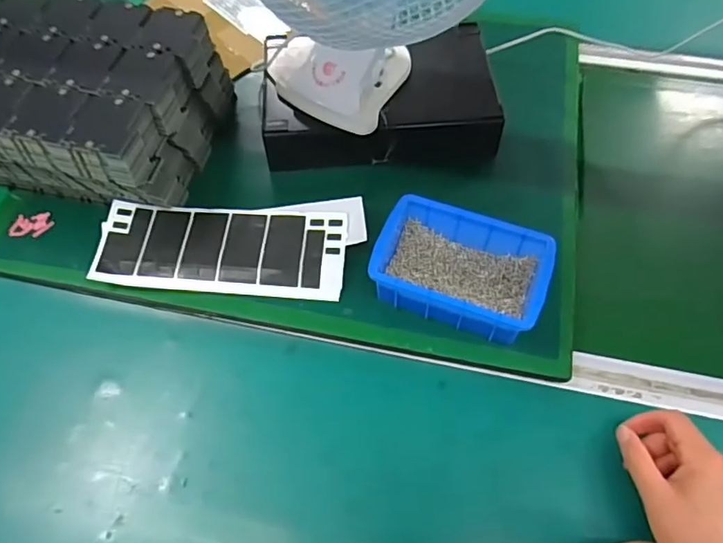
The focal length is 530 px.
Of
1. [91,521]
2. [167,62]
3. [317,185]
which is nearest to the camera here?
[91,521]

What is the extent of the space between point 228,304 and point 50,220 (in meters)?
0.229

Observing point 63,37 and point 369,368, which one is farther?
point 63,37

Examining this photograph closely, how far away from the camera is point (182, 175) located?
0.559 m

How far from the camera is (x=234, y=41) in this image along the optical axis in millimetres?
719

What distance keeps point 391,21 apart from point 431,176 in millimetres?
173

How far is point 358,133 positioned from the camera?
1.784 ft

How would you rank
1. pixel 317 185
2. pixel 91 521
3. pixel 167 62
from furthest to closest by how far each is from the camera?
1. pixel 317 185
2. pixel 167 62
3. pixel 91 521

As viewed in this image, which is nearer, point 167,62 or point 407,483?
point 407,483

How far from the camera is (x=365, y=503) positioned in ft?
1.466

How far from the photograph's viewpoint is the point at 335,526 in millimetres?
440

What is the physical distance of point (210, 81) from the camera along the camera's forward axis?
575mm

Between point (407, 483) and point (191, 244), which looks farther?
point (191, 244)

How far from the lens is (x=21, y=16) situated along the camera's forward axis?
1.823 feet

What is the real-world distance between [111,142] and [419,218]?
28.4 centimetres

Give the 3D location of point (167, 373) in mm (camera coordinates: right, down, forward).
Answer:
(-180, 95, 494)

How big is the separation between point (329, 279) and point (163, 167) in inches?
7.79

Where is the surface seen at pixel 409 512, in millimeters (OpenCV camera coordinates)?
(40, 200, 443)

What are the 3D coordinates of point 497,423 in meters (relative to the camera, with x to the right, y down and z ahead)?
(0.116, 0.130, 0.456)

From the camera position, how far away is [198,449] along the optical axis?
463 millimetres

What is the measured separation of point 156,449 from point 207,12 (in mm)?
586

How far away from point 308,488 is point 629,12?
3.725ft

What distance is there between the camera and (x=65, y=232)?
55.5 cm
